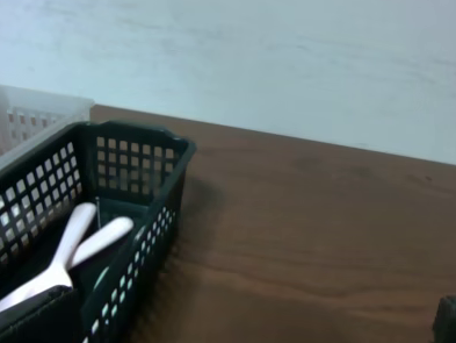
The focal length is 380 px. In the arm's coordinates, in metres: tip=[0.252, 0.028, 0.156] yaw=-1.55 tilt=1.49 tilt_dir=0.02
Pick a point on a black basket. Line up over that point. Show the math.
Black basket: pixel (111, 165)
Going straight down, the gripper lands: below the picture
Gap right in the picture ≈ -0.143 m
Gap up in the picture ≈ 0.279 m
Picture right, in the arm's axes = (cos(yaw), sin(yaw)) = (cos(-1.55), sin(-1.55)) = (0.021, -1.000)
Picture up, in the arm's axes = (-sin(yaw), cos(yaw)) = (1.000, 0.021)
Move = gap right × picture right + gap up × picture up = -0.143 × (0.021, -1.000) + 0.279 × (1.000, 0.021) = (0.276, 0.149) m
Goal = tip + move = (0.252, 0.028) + (0.276, 0.149) = (0.528, 0.177) m
Length of the move = √(0.276² + 0.149²) = 0.314 m
Lined up already (within 0.02 m)? 0.314 ≥ 0.02, so no
